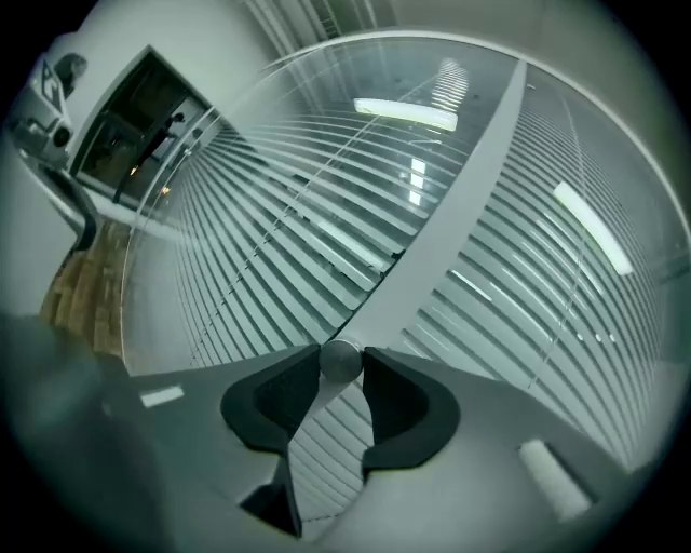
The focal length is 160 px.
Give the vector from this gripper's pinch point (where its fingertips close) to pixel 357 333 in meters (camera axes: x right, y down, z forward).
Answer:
(0.015, -0.008, 0.010)

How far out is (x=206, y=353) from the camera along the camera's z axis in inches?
7.89

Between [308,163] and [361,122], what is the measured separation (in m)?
0.116

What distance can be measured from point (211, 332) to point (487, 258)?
36.5cm

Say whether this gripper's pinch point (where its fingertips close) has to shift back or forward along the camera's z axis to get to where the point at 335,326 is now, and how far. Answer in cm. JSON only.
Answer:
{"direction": "forward", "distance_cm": 4.7}

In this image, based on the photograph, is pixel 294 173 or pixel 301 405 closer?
pixel 301 405

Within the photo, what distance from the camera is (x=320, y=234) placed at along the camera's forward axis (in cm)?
18.8

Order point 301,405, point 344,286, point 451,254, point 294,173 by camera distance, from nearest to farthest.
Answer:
point 301,405
point 451,254
point 344,286
point 294,173

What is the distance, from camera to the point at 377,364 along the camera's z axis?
0.081 meters

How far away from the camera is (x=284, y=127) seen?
271 mm

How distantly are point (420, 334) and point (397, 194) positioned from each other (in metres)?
0.145

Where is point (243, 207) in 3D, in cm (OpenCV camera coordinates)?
(-17.8, -11.3, 24.4)

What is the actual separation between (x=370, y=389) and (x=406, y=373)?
39mm

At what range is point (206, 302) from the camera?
0.220 meters

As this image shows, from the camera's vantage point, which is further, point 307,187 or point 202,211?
point 202,211

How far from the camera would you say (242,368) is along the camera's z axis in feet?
0.192

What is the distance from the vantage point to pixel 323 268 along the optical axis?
176 millimetres

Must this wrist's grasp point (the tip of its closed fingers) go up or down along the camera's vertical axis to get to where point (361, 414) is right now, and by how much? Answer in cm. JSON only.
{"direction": "down", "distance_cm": 8.1}

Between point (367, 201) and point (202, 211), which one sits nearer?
point (367, 201)

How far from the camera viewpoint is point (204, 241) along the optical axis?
260mm

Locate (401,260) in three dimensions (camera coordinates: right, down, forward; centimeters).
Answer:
(4.2, -1.0, 12.2)

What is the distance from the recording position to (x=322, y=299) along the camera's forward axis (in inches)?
6.57

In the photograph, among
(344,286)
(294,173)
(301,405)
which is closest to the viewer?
(301,405)

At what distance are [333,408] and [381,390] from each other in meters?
0.097

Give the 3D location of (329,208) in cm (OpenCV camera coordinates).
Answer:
(-2.0, -7.8, 19.0)

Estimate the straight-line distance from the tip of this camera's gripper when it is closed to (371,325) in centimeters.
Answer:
3.1

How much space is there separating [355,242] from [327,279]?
4.9cm
